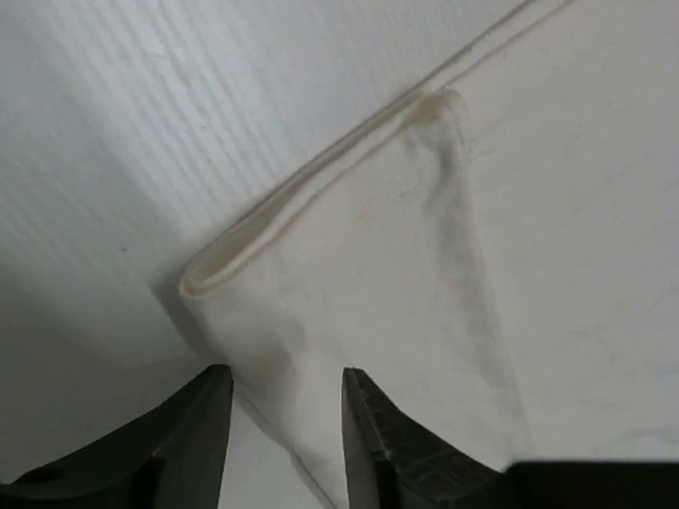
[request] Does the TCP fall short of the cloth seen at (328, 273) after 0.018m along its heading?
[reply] Yep.
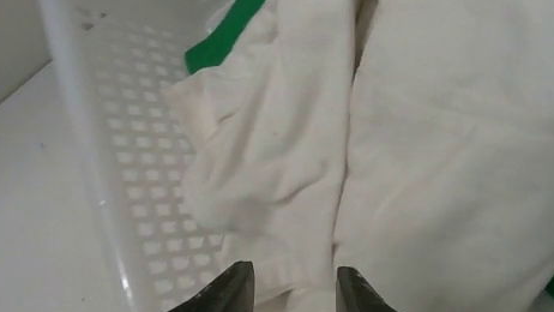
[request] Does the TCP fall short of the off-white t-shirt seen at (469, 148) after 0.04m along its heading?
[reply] Yep.
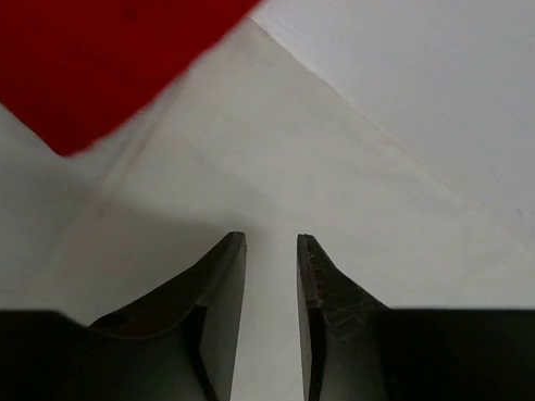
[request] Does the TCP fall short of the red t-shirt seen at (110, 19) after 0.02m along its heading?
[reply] Yep.
